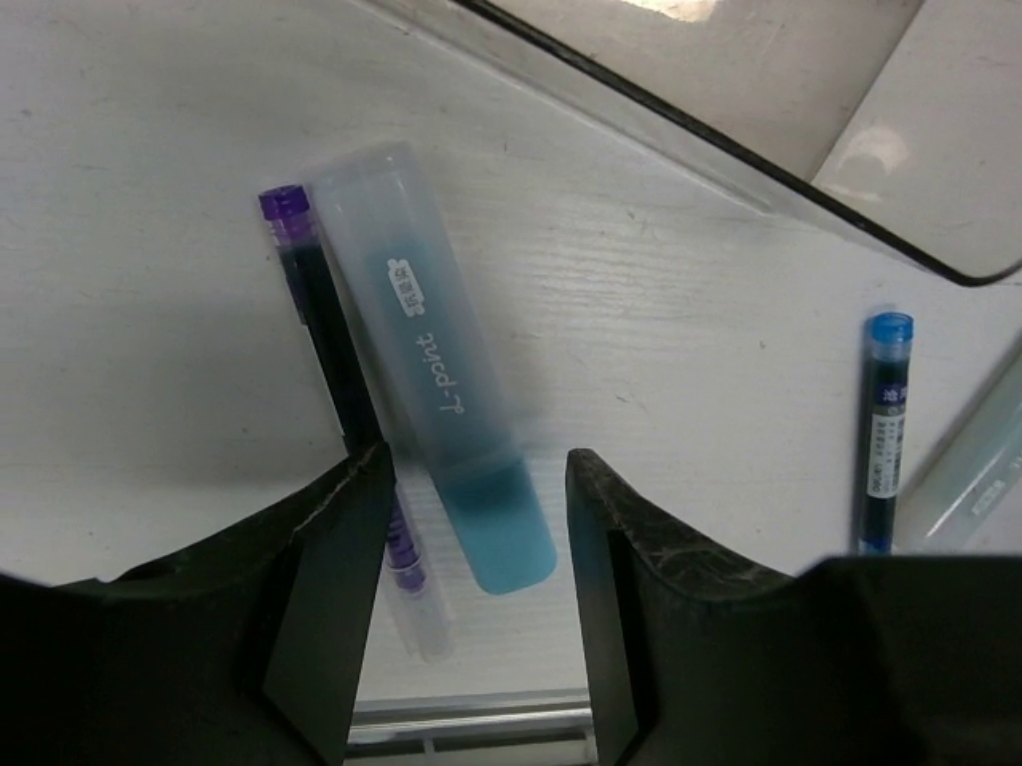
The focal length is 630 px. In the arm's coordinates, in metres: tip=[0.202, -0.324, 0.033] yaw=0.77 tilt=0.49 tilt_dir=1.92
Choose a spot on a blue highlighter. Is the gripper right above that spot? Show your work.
Blue highlighter: at (451, 407)
Spot straight below the gripper: (475, 456)
Gap right in the picture ≈ -0.005 m
Gap up in the picture ≈ 0.013 m
Picture right, in the arm's axes = (cos(yaw), sin(yaw)) = (cos(0.77), sin(0.77)) = (0.718, 0.696)
Picture up, in the arm's axes = (-sin(yaw), cos(yaw)) = (-0.696, 0.718)
Move = gap right × picture right + gap up × picture up = -0.005 × (0.718, 0.696) + 0.013 × (-0.696, 0.718) = (-0.013, 0.006) m
Target = tip + move = (0.202, -0.324) + (-0.013, 0.006) = (0.189, -0.318) m
Distance to move = √((-0.013)² + 0.006²) = 0.014 m
Lined up (within 0.02 m)? 0.014 < 0.02, so yes
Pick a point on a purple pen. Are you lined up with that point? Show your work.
Purple pen: at (328, 343)
Spot straight below the gripper: (475, 456)
Gap right in the picture ≈ -0.032 m
Gap up in the picture ≈ 0.028 m
Picture right, in the arm's axes = (cos(yaw), sin(yaw)) = (cos(0.77), sin(0.77)) = (0.718, 0.696)
Picture up, in the arm's axes = (-sin(yaw), cos(yaw)) = (-0.696, 0.718)
Move = gap right × picture right + gap up × picture up = -0.032 × (0.718, 0.696) + 0.028 × (-0.696, 0.718) = (-0.042, -0.002) m
Target = tip + move = (0.202, -0.324) + (-0.042, -0.002) = (0.160, -0.326) m
Distance to move = √((-0.042)² + (-0.002)²) = 0.042 m
Lined up (within 0.02 m)? 0.042 ≥ 0.02, so no
